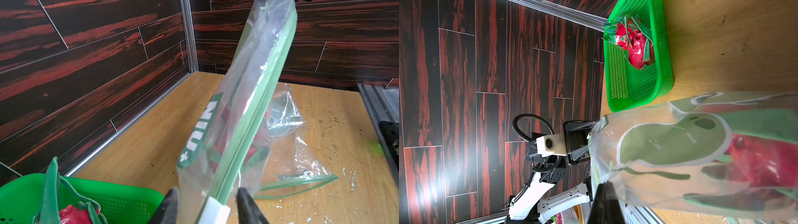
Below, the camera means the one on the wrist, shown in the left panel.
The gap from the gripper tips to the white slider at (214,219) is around 16 mm.
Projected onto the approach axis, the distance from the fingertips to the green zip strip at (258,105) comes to 32 mm.
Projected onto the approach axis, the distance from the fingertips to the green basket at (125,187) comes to 110 mm.
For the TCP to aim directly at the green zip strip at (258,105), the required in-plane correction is 37 mm right and 45 mm up.
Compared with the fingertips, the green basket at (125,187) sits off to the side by 137 mm left.
